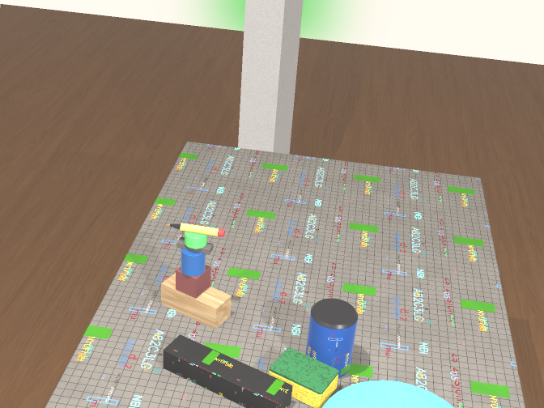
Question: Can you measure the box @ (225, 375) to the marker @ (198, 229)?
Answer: ~0.24 metres

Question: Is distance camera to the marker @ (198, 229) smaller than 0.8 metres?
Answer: No

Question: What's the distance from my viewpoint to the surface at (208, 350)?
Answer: ~1.22 metres

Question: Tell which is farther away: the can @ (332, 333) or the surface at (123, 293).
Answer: The surface at (123, 293)

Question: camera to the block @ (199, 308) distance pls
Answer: ~1.32 metres

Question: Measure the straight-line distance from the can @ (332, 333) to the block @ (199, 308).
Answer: ~0.25 metres

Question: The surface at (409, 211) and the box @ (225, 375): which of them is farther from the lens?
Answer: The surface at (409, 211)

